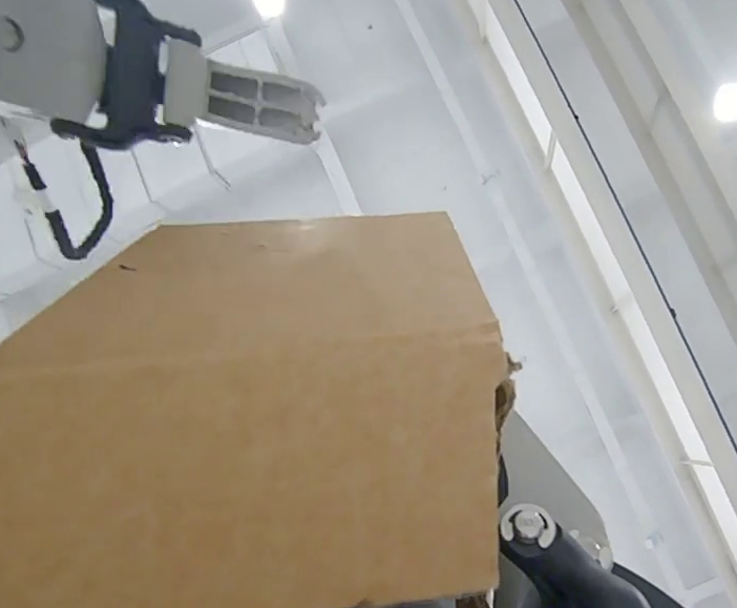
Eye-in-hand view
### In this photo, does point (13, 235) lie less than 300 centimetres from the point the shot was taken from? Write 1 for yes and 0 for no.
0

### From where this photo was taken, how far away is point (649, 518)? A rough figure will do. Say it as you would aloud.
Three hundred thirty centimetres

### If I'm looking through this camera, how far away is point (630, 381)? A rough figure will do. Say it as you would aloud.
Three hundred fifty centimetres

